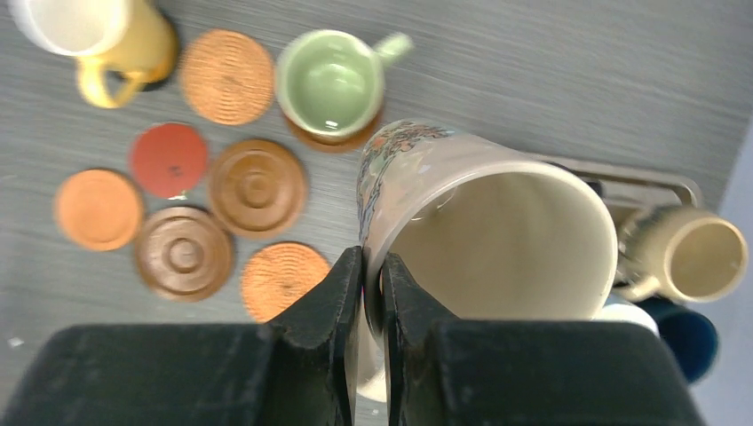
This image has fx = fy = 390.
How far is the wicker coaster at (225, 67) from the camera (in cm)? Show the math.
True span ≈ 9.8 cm
Edge pixels: (227, 30), (227, 124)
Span in pixels = 124 − 30 = 94 px
Distance from the camera = focal length × true span / span in pixels = 390 × 9.8 / 94 = 40.7 cm
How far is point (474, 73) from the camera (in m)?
0.43
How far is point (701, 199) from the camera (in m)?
0.46
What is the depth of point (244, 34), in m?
0.41
